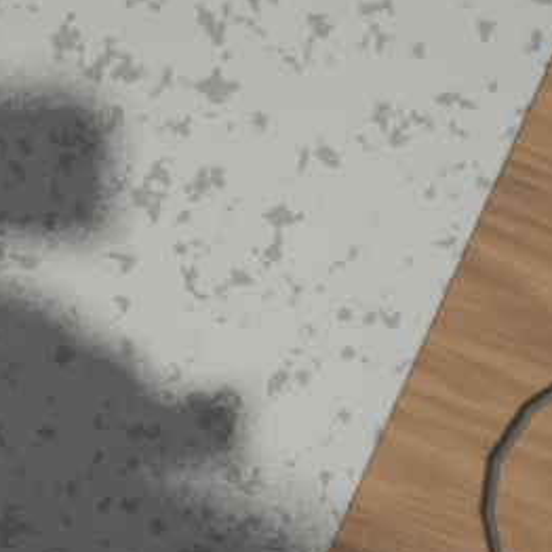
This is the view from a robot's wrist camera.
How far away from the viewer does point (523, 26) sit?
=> Approx. 19.0 centimetres.
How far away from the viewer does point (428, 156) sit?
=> Approx. 18.9 centimetres.
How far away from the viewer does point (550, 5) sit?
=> Approx. 19.0 centimetres.
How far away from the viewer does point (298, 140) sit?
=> Approx. 18.5 centimetres.
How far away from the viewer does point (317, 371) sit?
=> Approx. 19.0 centimetres.
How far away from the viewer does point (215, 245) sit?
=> Approx. 18.5 centimetres.
